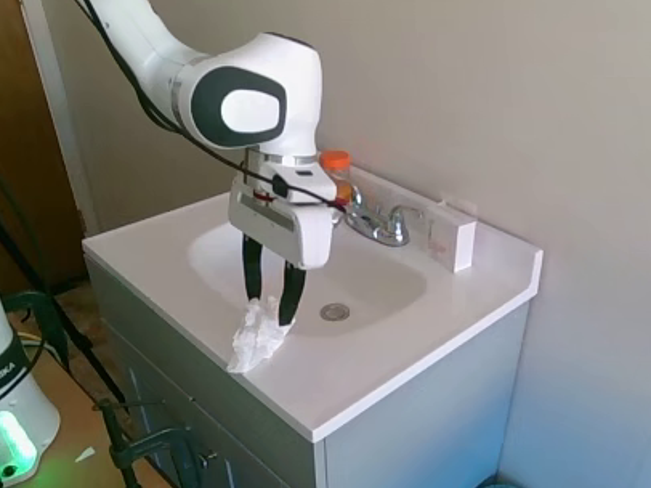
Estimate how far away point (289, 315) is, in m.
0.83
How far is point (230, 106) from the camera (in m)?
0.67
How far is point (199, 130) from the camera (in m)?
0.68
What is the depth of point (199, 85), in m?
0.66
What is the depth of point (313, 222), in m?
0.75
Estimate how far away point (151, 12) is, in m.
0.69
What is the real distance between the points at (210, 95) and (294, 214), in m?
0.16
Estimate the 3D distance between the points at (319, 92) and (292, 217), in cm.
15.3
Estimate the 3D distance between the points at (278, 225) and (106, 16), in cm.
28.4
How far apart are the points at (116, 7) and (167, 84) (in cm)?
8.7
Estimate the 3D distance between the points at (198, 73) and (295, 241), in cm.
21.2
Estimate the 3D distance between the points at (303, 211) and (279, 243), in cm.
7.1
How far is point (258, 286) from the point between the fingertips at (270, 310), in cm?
4.6
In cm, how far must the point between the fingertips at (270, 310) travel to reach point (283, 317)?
5.1
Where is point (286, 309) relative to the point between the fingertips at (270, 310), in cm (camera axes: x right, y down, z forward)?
3.1, -0.2, -4.7
